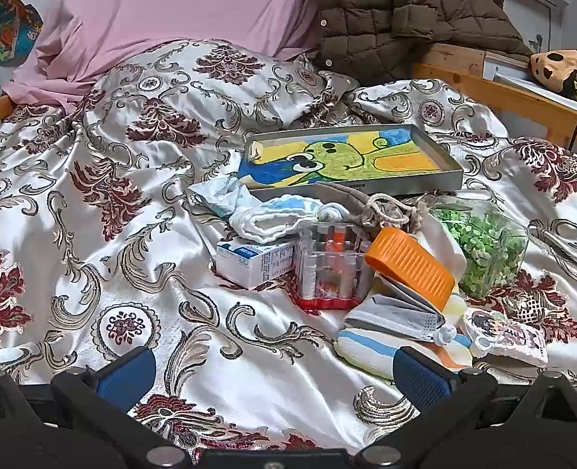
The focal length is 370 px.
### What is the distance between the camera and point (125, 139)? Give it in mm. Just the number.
684

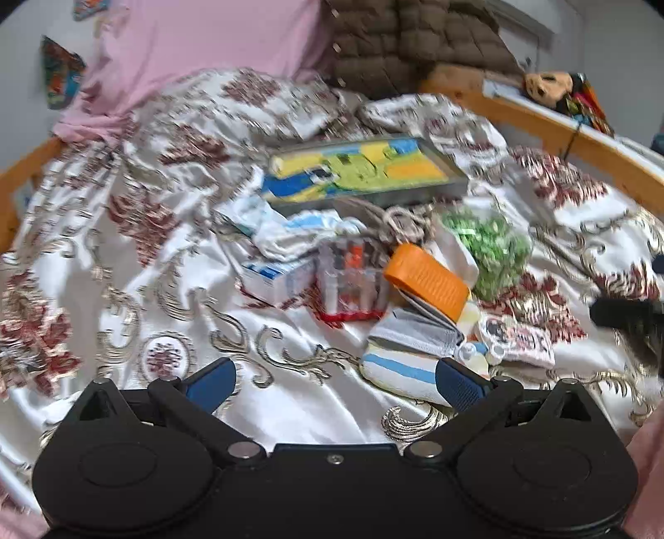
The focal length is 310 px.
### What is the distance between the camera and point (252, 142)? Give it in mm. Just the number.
679

